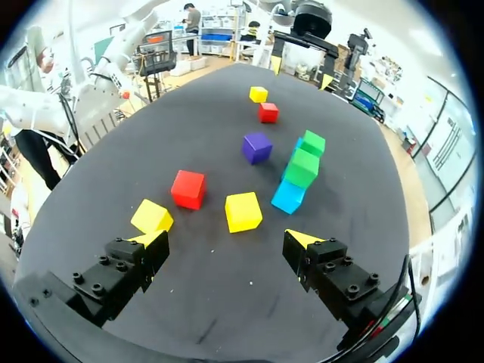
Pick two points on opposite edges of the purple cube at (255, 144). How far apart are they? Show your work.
Physical size ~ 4.2 cm
Endpoints: (250, 134), (263, 160)
Size in the image = sqrt((263 - 250)**2 + (160 - 134)**2) = 29 px
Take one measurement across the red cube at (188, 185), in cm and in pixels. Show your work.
Physical size ~ 3.9 cm
Endpoints: (184, 206), (192, 172)
Size in the image = sqrt((192 - 184)**2 + (206 - 172)**2) = 35 px
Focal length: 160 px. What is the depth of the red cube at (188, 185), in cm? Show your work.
Distance = focal length * physical size / size in the image = 160 * 3.9 / 35 = 17.8 cm
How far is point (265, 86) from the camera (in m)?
0.423
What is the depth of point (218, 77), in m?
0.438
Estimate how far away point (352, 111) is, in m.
0.436
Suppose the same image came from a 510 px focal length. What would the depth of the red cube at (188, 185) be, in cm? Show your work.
Distance = focal length * physical size / size in the image = 510 * 3.9 / 35 = 56.8 cm
